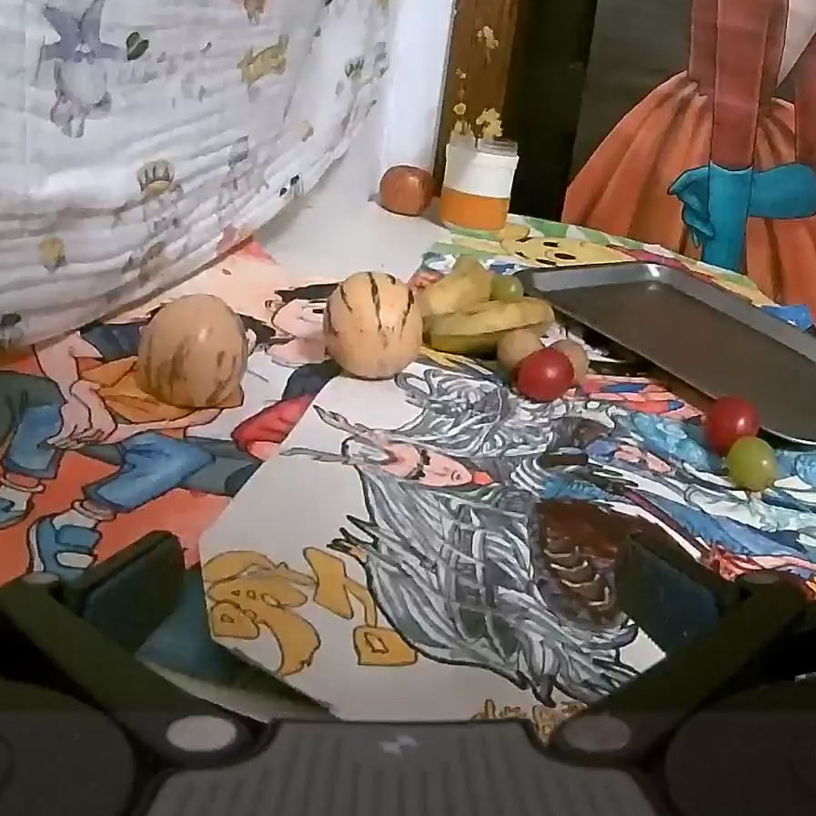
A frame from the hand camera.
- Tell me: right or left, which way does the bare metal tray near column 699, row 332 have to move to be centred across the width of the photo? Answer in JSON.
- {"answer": "left"}
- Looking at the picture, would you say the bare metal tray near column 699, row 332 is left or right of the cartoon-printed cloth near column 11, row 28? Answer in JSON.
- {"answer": "right"}
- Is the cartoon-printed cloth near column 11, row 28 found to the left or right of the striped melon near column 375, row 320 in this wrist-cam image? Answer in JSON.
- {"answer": "left"}
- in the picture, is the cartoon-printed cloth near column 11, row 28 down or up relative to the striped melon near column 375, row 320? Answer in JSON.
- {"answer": "up"}
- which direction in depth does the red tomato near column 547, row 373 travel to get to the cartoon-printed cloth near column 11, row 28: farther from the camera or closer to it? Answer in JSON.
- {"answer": "closer"}
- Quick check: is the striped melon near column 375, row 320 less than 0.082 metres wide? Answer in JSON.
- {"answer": true}
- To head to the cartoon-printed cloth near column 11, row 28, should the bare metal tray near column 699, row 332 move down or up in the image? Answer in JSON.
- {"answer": "up"}
